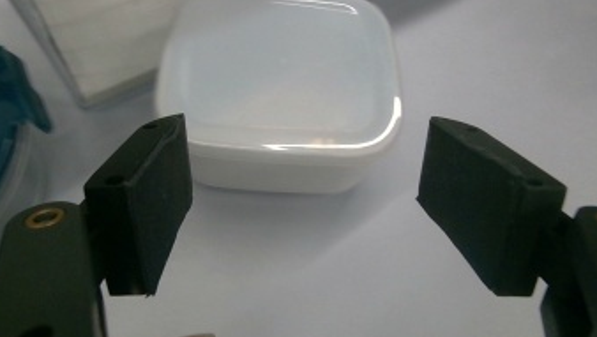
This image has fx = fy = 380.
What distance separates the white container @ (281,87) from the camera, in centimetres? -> 19.1 centimetres.
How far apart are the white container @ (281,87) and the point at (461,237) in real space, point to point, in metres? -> 0.122 metres.
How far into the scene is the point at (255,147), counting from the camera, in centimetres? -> 17.7 centimetres.
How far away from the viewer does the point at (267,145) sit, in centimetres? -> 17.7 centimetres.
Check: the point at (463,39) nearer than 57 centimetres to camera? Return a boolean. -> True
